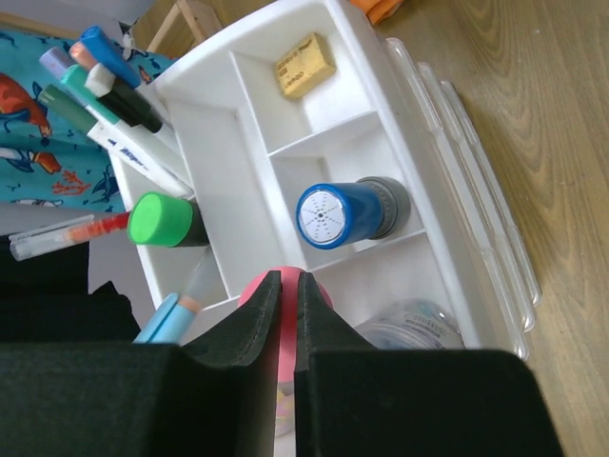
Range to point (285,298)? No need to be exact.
It's roughly 13 centimeters from the lens.
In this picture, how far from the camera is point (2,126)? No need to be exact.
33 centimeters, roughly.
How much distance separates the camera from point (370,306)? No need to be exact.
Roughly 21 centimeters.
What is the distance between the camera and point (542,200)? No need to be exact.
Approximately 33 centimeters.
